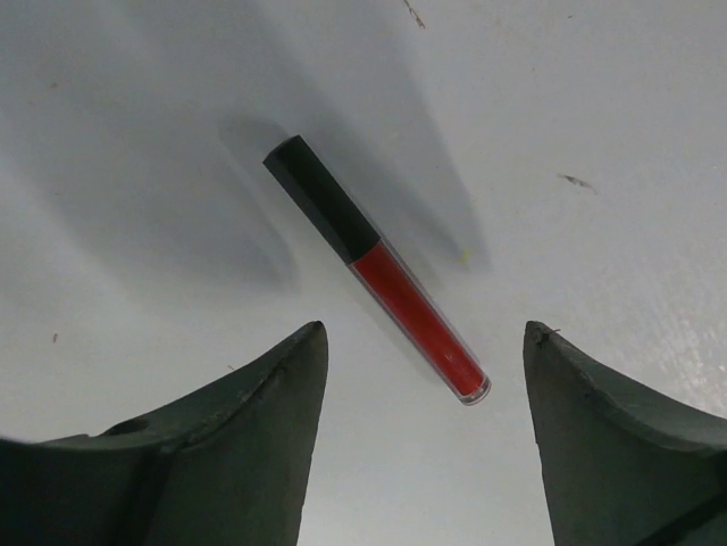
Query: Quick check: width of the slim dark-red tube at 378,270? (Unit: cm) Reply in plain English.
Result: A grasp on the slim dark-red tube at 378,270 requires a jaw opening of about 1.2 centimeters.
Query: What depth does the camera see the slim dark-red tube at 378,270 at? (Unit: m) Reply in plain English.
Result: From where the picture was taken, the slim dark-red tube at 378,270 is about 0.152 meters away.
